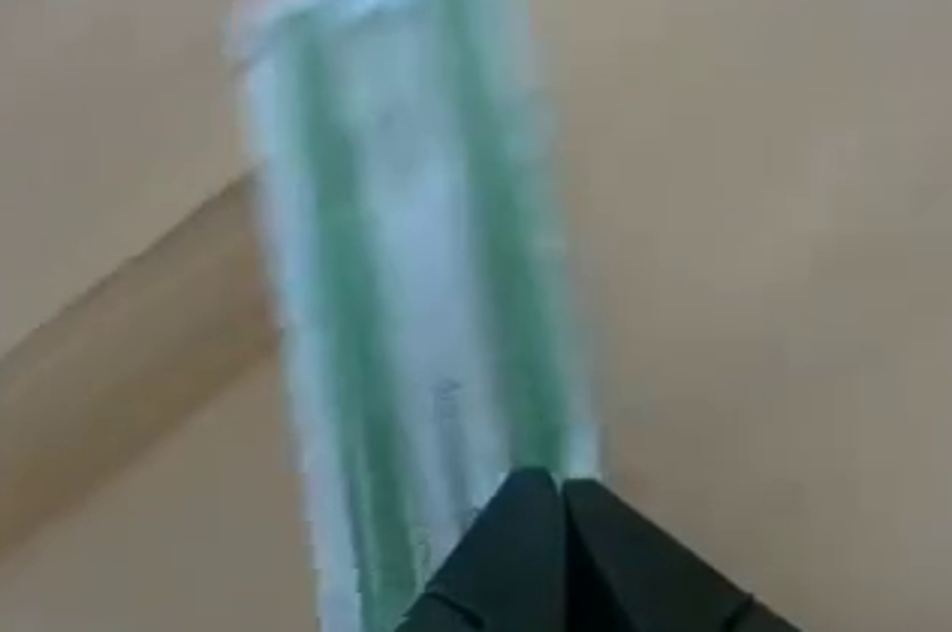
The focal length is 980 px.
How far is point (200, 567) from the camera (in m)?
0.116
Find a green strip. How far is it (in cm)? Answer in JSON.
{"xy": [347, 278], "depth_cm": 12.1}
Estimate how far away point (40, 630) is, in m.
0.116
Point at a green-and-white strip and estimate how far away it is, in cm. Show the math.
Pixel: (396, 115)
Edge pixels: (287, 328), (564, 287)
Apparent size = sqrt((564 - 287)**2 + (328 - 287)**2) = 280 px
True size ~ 3.4 cm
Depth = focal length * true size / apparent size = 980 * 3.4 / 280 = 11.9 cm
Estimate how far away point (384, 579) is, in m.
0.114
